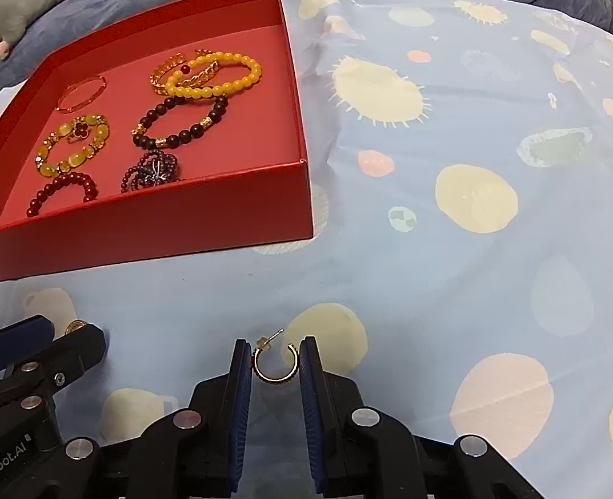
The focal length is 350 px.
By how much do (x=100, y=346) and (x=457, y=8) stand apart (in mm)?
428

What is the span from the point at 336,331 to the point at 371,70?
0.17 m

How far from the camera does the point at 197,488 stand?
0.195ft

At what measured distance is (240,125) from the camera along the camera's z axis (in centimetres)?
20.7

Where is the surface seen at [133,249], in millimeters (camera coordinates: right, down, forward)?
(-81, -1, 153)

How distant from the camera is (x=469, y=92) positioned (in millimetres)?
212

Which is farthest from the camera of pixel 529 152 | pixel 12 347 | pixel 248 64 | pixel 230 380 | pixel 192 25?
pixel 192 25

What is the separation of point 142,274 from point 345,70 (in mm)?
173

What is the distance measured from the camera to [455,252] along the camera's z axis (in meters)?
0.15

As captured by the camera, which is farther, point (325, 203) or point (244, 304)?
point (325, 203)

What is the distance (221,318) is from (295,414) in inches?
2.03

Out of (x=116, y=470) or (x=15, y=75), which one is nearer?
(x=116, y=470)

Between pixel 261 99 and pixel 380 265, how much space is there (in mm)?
139

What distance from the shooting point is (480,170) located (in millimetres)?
176

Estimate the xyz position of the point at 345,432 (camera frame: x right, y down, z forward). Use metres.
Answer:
(0.010, 0.042, 0.074)

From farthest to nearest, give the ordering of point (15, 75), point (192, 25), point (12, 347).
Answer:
point (15, 75) → point (192, 25) → point (12, 347)

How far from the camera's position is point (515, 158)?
0.18 metres

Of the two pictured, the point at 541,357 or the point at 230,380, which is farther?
the point at 541,357

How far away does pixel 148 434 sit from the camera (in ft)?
0.21

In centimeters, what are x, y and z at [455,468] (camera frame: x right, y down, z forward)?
(3.4, 4.7, 6.1)

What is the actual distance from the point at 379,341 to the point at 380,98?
148 millimetres

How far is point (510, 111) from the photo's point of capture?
7.89 inches

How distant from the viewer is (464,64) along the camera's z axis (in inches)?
9.11
